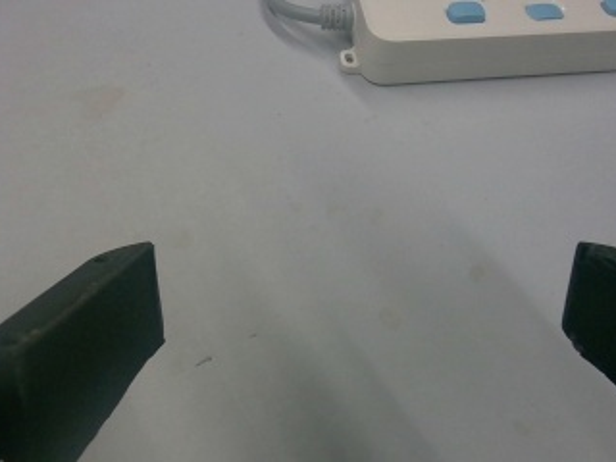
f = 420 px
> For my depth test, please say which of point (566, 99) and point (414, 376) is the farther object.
Point (566, 99).
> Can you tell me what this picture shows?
A gripper's two dark fingers reach in over a mostly bare, light grey surface, with a white power strip with blue switches and a grey cable at the top right.
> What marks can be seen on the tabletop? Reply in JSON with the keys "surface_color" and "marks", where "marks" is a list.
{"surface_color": "light grey", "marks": ["small dark marks", "faint brownish stains"]}
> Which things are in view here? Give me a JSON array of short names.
["power strip", "grey cable", "table surface", "dark gripper fingers"]
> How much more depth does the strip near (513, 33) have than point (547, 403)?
Roughly 48 millimetres.
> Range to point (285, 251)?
Roughly 171 millimetres.
